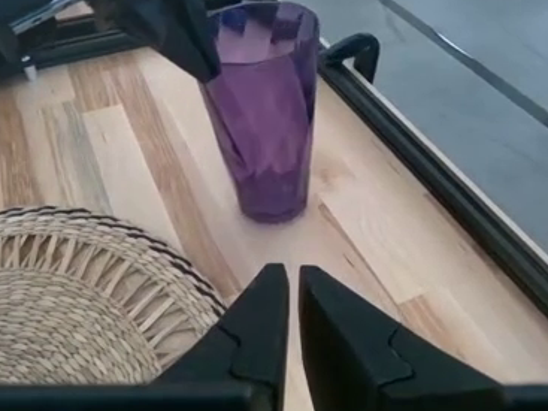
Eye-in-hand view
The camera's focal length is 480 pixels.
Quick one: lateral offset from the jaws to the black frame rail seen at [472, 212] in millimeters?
174 millimeters to the right

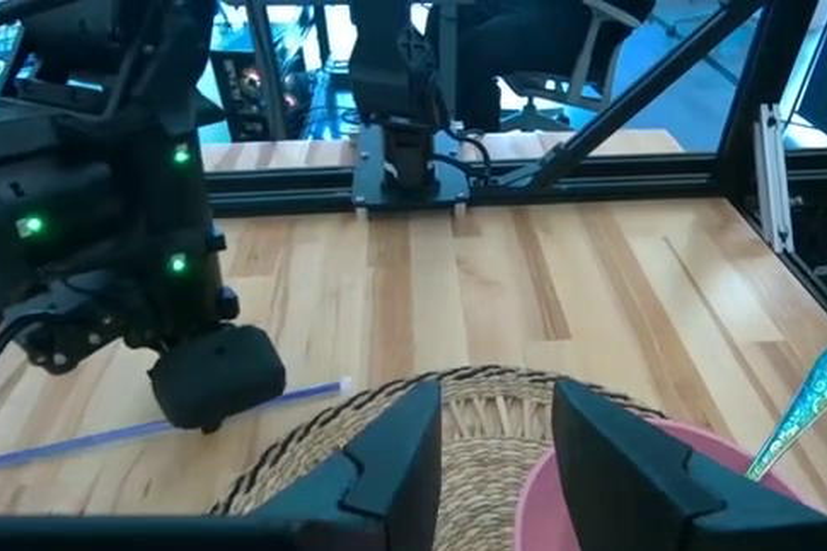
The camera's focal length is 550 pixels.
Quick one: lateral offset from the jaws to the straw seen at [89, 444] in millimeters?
269 millimeters to the left

